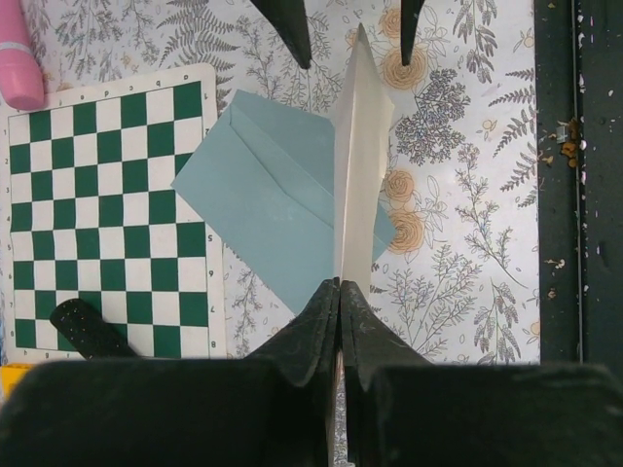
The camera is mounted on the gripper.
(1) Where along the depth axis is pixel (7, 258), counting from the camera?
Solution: ~22.4 inches
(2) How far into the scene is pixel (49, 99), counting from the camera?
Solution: ~21.2 inches
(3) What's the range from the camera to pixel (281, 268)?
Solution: ~16.4 inches
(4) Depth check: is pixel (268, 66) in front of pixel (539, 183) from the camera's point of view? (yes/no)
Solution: no
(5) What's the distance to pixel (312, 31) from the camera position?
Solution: ~15.9 inches
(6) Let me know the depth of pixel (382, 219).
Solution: ~14.8 inches
